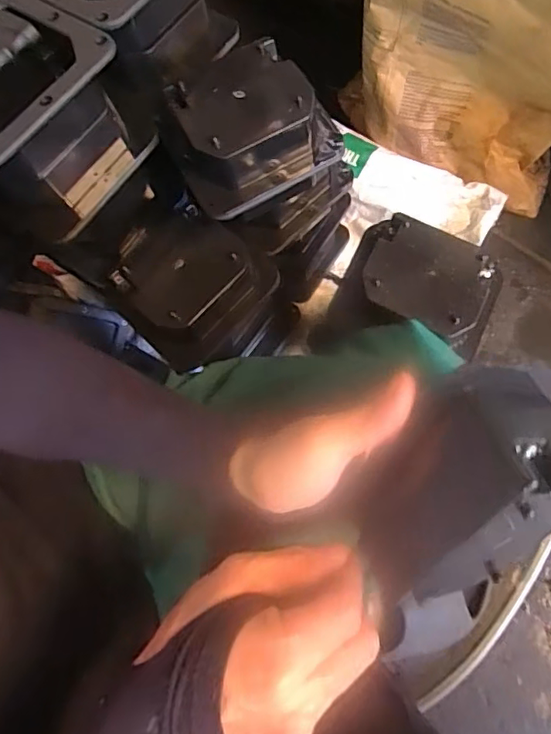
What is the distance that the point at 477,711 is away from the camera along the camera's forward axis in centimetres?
77.4

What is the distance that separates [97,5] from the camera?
0.40 m

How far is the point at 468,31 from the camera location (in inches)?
25.13

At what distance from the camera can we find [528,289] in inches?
35.07

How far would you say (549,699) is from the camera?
76.4 centimetres

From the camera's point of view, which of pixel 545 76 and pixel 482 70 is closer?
pixel 545 76

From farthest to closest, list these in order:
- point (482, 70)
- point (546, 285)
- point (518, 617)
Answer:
point (546, 285) → point (518, 617) → point (482, 70)

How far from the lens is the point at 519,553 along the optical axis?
75.5cm

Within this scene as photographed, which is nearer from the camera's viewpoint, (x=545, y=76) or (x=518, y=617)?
(x=545, y=76)

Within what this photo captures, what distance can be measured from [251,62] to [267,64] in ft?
0.06

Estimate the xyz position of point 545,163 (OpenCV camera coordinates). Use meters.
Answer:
(0.443, -0.339, 0.819)

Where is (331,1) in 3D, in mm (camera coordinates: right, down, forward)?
(120, -788, 1018)

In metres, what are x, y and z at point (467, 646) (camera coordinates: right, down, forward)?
(0.237, 0.317, 0.757)

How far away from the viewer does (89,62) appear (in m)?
0.39

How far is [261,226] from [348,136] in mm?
359

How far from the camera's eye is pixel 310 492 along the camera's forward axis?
12.17 inches

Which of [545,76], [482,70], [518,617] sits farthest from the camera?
[518,617]

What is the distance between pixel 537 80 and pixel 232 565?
2.258 ft

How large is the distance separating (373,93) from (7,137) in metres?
0.61

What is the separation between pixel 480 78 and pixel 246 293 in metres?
0.49

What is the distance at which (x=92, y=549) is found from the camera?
47.6 cm

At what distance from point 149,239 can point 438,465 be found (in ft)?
1.29
